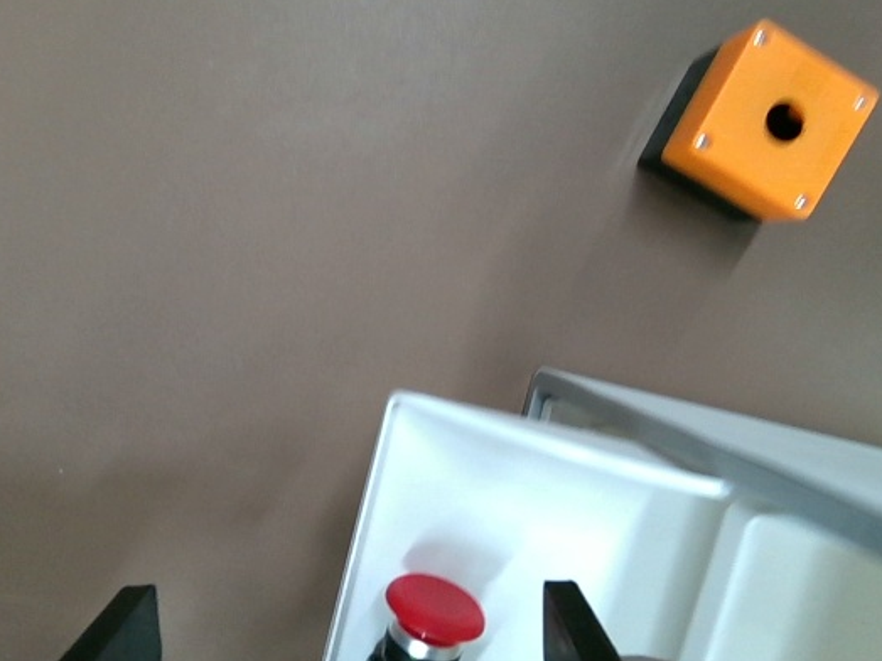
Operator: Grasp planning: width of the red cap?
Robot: 3.7 cm
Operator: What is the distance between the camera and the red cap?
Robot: 23.7 cm
